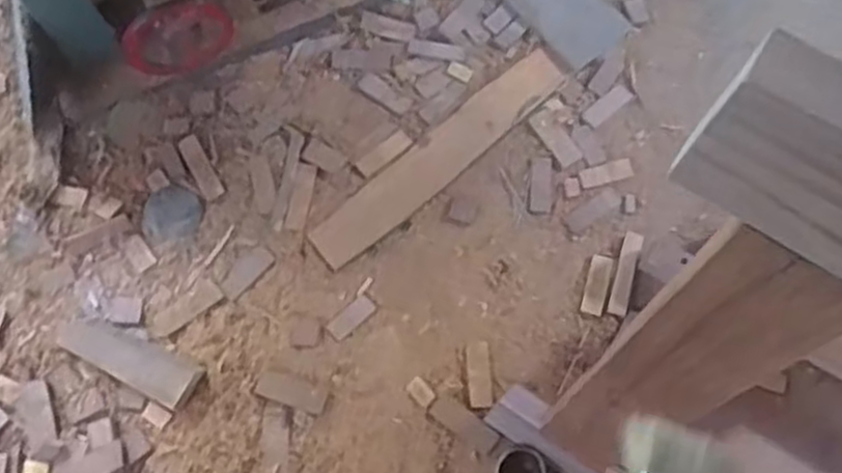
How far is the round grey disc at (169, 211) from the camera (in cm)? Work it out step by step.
Opposite edges: (142, 214), (203, 214)
True span ≈ 10.8 cm
Span in the image = 203 - 142 = 61 px
Focal length ≈ 790 px
Distance from the camera = focal length × true span / span in the image = 790 × 10.8 / 61 = 139.9 cm
